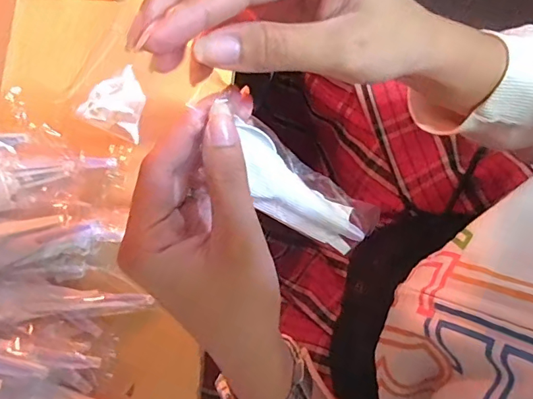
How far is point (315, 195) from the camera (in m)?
0.279
